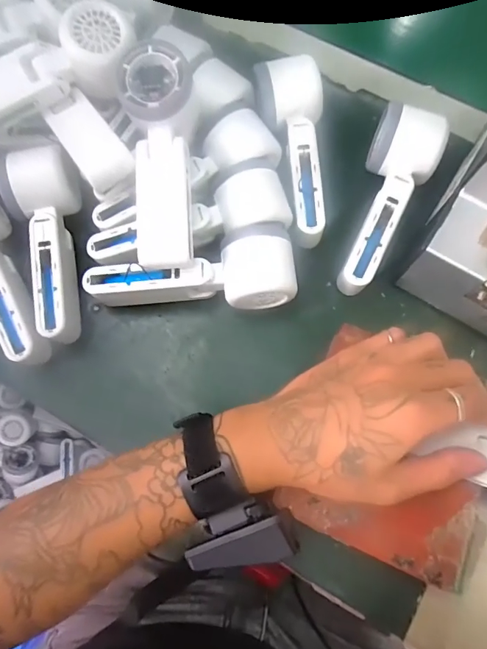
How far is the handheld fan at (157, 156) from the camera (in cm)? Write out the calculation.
Edges: (151, 38), (179, 268)
True span ≈ 18.4 cm
Apparent span = √((179 − 151)² + (268 − 38)²) = 232 px
Focal length ≈ 440 px
Depth = focal length × true span / apparent span = 440 × 18.4 / 232 = 34.9 cm
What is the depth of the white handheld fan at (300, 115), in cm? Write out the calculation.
Edges: (285, 57), (306, 247)
True span ≈ 16.4 cm
Apparent span = √((306 − 285)² + (247 − 57)²) = 191 px
Depth = focal length × true span / apparent span = 440 × 16.4 / 191 = 37.8 cm
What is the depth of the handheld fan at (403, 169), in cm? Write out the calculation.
Edges: (422, 109), (352, 296)
True span ≈ 16.5 cm
Apparent span = √((422 − 352)² + (296 − 109)²) = 200 px
Depth = focal length × true span / apparent span = 440 × 16.5 / 200 = 36.3 cm
